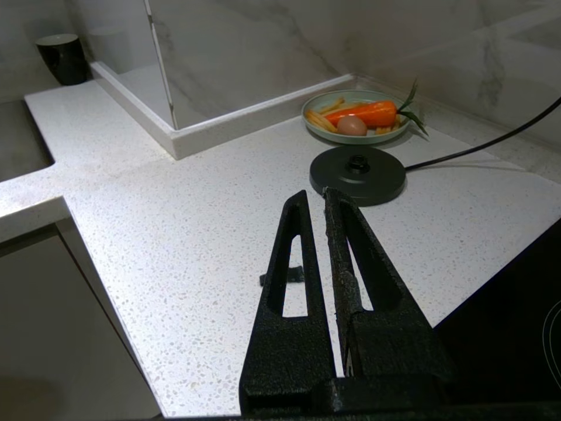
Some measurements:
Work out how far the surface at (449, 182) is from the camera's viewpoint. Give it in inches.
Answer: About 20.9 in from the camera.
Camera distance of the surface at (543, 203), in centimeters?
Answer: Somewhere near 48.8 cm.
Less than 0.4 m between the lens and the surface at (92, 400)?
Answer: no
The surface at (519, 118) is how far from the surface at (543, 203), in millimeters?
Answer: About 132 mm, straight-line.
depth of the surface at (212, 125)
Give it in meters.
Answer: About 0.629 m.
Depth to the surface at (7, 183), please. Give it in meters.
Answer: It's 0.597 m away.
